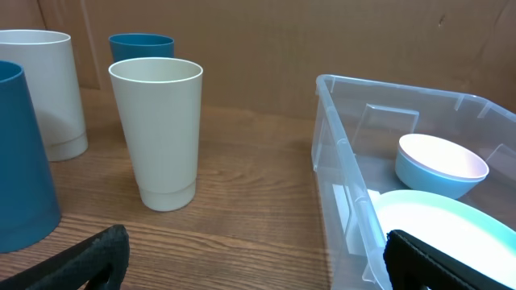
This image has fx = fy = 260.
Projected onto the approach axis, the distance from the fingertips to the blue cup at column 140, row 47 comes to 11.7 inches.
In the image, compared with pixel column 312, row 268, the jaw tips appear higher.
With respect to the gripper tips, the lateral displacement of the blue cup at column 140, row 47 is 6.2 inches to the left.
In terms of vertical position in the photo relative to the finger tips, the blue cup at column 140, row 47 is further up.
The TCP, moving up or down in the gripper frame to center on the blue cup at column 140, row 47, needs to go 1.5 inches up.
